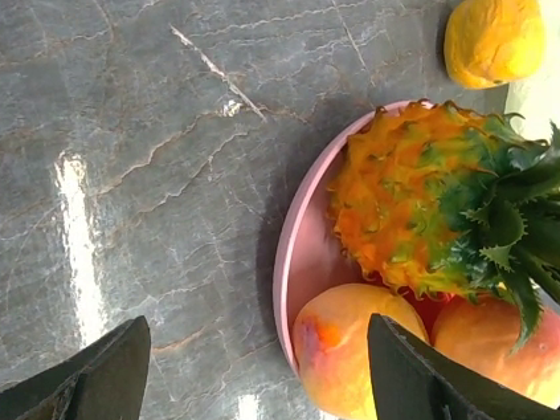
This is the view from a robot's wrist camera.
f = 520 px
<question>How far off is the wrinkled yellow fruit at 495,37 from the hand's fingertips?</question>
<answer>27.7 cm</answer>
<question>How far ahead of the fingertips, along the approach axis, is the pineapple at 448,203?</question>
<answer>8.1 cm</answer>
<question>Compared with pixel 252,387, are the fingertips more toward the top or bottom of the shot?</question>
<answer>Top</answer>
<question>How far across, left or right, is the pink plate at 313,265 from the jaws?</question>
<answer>Right 3.2 cm</answer>
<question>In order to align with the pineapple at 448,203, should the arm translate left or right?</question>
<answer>Right</answer>
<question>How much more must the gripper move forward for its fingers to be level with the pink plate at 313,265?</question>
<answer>11.8 cm</answer>
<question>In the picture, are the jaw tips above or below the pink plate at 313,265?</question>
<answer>Below</answer>
